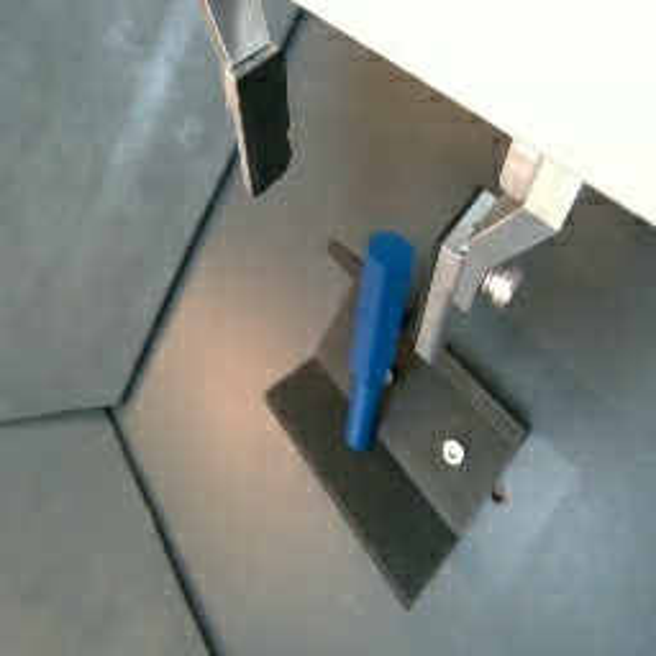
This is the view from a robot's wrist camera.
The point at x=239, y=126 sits 15 centimeters from the camera.
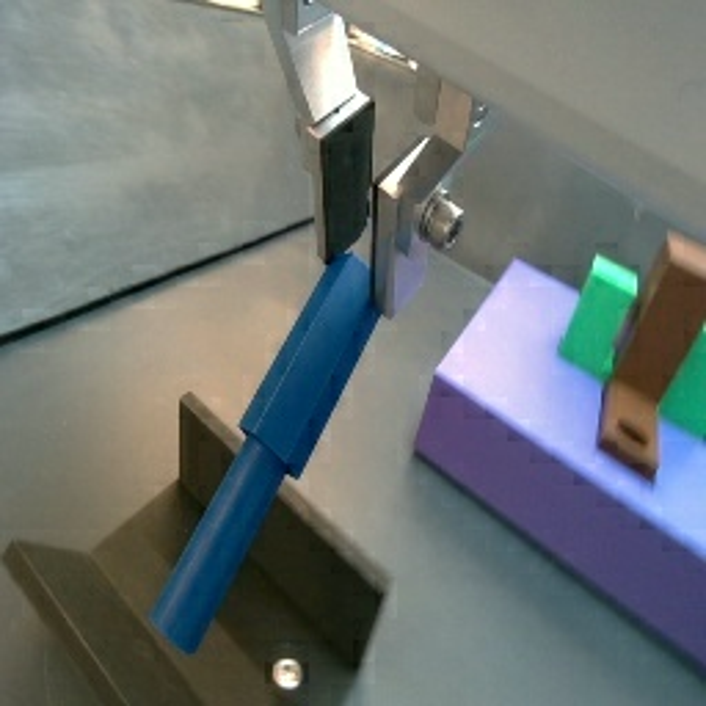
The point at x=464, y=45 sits 7 centimeters from the camera.
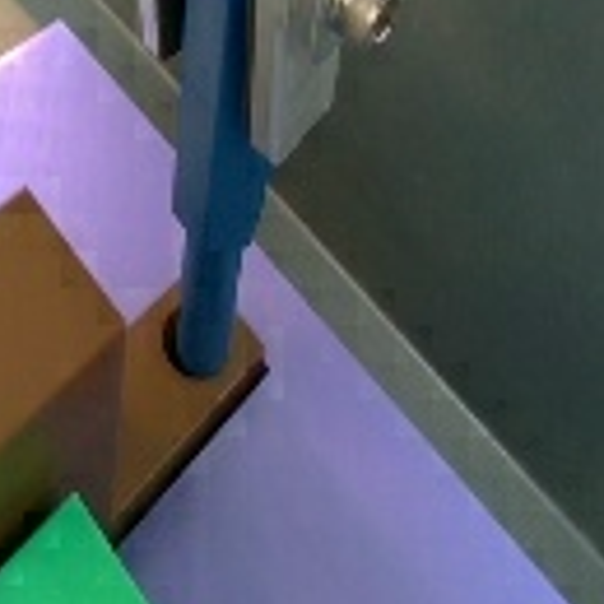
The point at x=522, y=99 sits 26 centimeters from the camera.
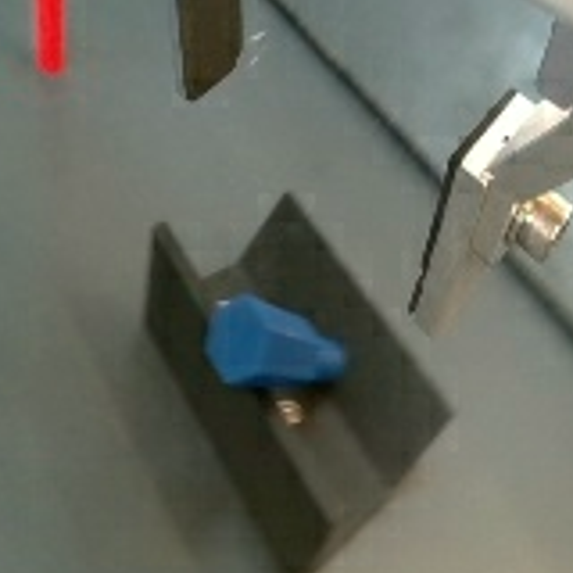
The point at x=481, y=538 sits 26 centimeters from the camera.
